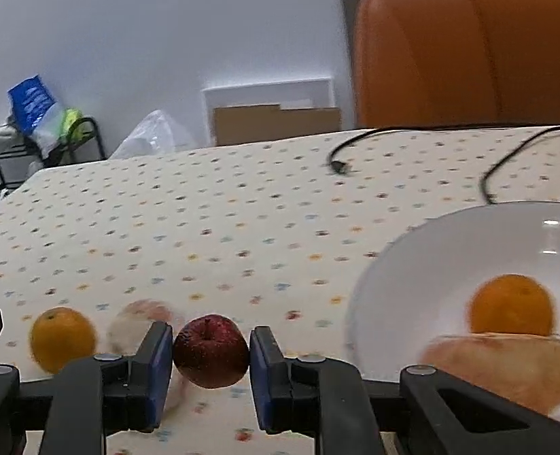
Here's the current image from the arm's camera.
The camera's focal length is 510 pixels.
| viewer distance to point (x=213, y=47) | 168.2 cm |
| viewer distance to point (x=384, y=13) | 58.2 cm |
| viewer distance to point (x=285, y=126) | 170.8 cm |
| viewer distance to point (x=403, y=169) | 43.9 cm |
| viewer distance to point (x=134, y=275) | 34.5 cm |
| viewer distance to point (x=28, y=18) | 171.3 cm |
